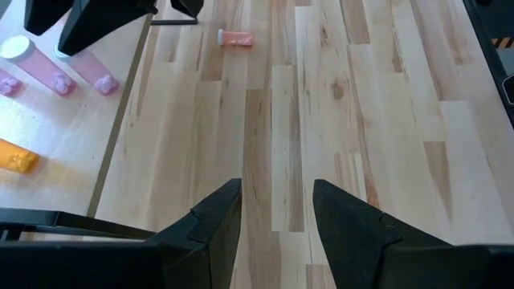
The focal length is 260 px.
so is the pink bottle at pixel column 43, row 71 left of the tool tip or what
yes
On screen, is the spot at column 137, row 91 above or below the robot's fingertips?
above
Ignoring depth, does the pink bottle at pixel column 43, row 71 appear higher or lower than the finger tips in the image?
higher
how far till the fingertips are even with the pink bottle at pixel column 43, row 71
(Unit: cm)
about 17.9 cm
